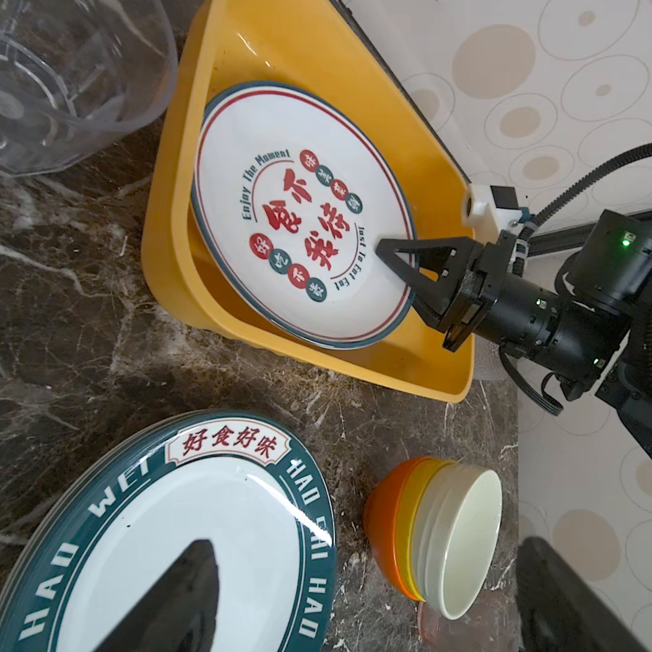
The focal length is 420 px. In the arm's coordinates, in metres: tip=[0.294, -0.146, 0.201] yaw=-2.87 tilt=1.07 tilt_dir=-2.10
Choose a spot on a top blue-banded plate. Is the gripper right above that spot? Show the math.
Top blue-banded plate: at (212, 476)
Where the gripper would land: (78, 491)
Gap right in the picture ≈ 0.080 m
Gap up in the picture ≈ -0.005 m, ignoring height (the point only appears above the landing spot because of the viewpoint)
Picture right, in the arm's axes = (cos(yaw), sin(yaw)) = (cos(-2.87), sin(-2.87)) = (-0.963, -0.268)
Picture up, in the arm's axes = (-sin(yaw), cos(yaw)) = (0.268, -0.963)
Move = gap right · picture right + gap up · picture up = 0.080 · (-0.963, -0.268) + (-0.005) · (0.268, -0.963) = (-0.078, -0.017) m
Target = tip + move = (0.294, -0.146) + (-0.078, -0.017) = (0.216, -0.163) m
Length of the move = √((-0.078)² + (-0.017)²) = 0.080 m
Lined up (within 0.02 m)? 0.080 ≥ 0.02, so no
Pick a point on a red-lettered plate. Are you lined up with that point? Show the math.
Red-lettered plate: at (298, 197)
Where the gripper would land: (78, 491)
Gap right in the picture ≈ 0.132 m
Gap up in the picture ≈ 0.186 m
Picture right, in the arm's axes = (cos(yaw), sin(yaw)) = (cos(-2.87), sin(-2.87)) = (-0.963, -0.268)
Picture up, in the arm's axes = (-sin(yaw), cos(yaw)) = (0.268, -0.963)
Move = gap right · picture right + gap up · picture up = 0.132 · (-0.963, -0.268) + 0.186 · (0.268, -0.963) = (-0.077, -0.214) m
Target = tip + move = (0.294, -0.146) + (-0.077, -0.214) = (0.217, -0.360) m
Length of the move = √((-0.077)² + (-0.214)²) = 0.227 m
Lined up (within 0.02 m)? 0.227 ≥ 0.02, so no
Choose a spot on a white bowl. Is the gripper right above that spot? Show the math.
White bowl: at (459, 512)
Where the gripper would land: (78, 491)
Gap right in the picture ≈ 0.232 m
Gap up in the picture ≈ -0.040 m
Picture right, in the arm's axes = (cos(yaw), sin(yaw)) = (cos(-2.87), sin(-2.87)) = (-0.963, -0.268)
Picture up, in the arm's axes = (-sin(yaw), cos(yaw)) = (0.268, -0.963)
Move = gap right · picture right + gap up · picture up = 0.232 · (-0.963, -0.268) + (-0.040) · (0.268, -0.963) = (-0.234, -0.024) m
Target = tip + move = (0.294, -0.146) + (-0.234, -0.024) = (0.060, -0.170) m
Length of the move = √((-0.234)² + (-0.024)²) = 0.235 m
Lined up (within 0.02 m)? 0.235 ≥ 0.02, so no
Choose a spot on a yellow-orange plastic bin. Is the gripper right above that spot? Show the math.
Yellow-orange plastic bin: at (269, 30)
Where the gripper would land: (78, 491)
Gap right in the picture ≈ 0.093 m
Gap up in the picture ≈ 0.296 m
Picture right, in the arm's axes = (cos(yaw), sin(yaw)) = (cos(-2.87), sin(-2.87)) = (-0.963, -0.268)
Picture up, in the arm's axes = (-sin(yaw), cos(yaw)) = (0.268, -0.963)
Move = gap right · picture right + gap up · picture up = 0.093 · (-0.963, -0.268) + 0.296 · (0.268, -0.963) = (-0.010, -0.310) m
Target = tip + move = (0.294, -0.146) + (-0.010, -0.310) = (0.284, -0.456) m
Length of the move = √((-0.010)² + (-0.310)²) = 0.310 m
Lined up (within 0.02 m)? 0.310 ≥ 0.02, so no
